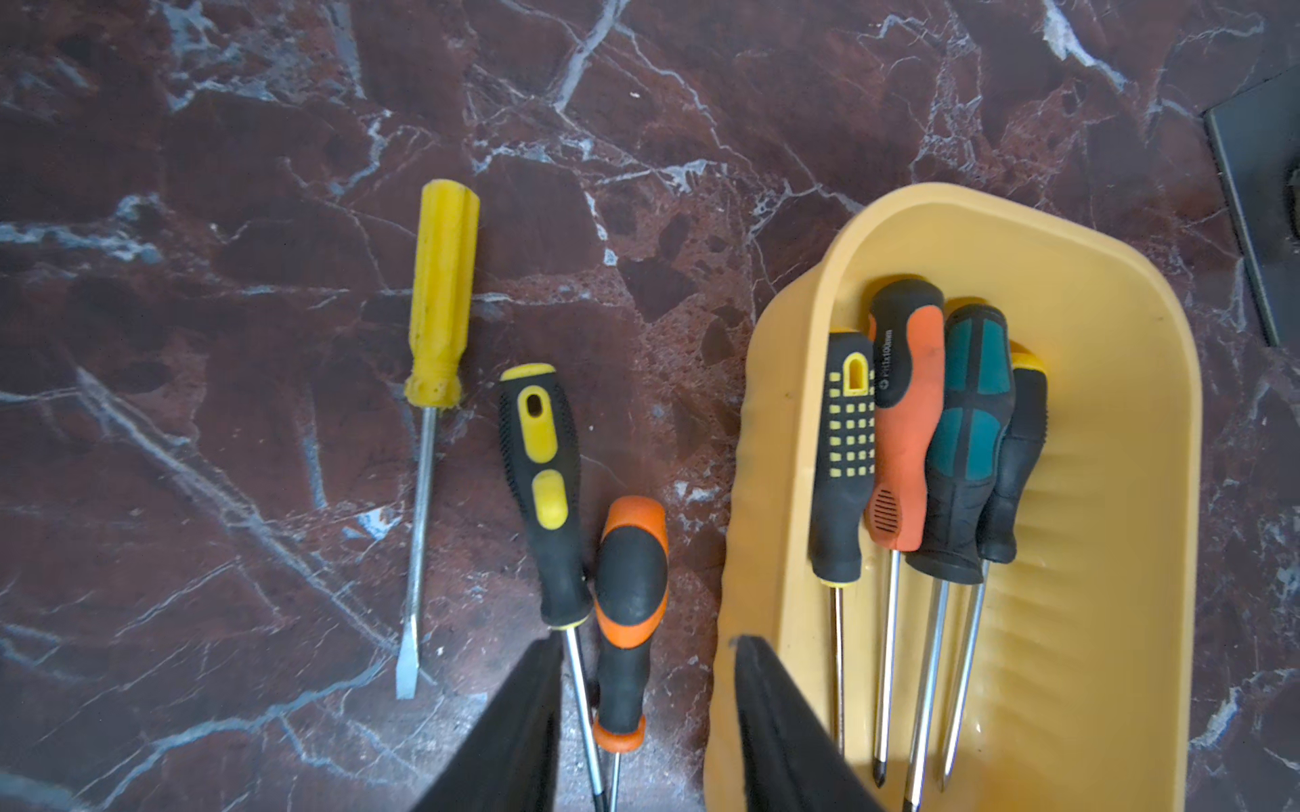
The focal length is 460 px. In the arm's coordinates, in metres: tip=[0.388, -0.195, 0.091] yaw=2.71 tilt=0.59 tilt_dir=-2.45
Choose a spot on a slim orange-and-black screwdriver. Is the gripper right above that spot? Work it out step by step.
Slim orange-and-black screwdriver: pixel (630, 597)
Where the gripper would land: (596, 573)
Gap right in the picture ≈ 0.011 m
Gap up in the picture ≈ -0.007 m
Picture right, in the arm's axes = (cos(yaw), sin(yaw)) = (cos(2.71), sin(2.71)) = (-0.908, 0.418)
Picture up, in the arm's axes = (-sin(yaw), cos(yaw)) = (-0.418, -0.908)
Move = gap right × picture right + gap up × picture up = 0.011 × (-0.908, 0.418) + (-0.007) × (-0.418, -0.908) = (-0.007, 0.011) m
New position = tip + move = (0.388, -0.195) + (-0.007, 0.011) = (0.381, -0.184) m
Distance to move = √((-0.007)² + 0.011²) = 0.013 m
Lined up (within 0.02 m)? 0.013 < 0.02, so yes
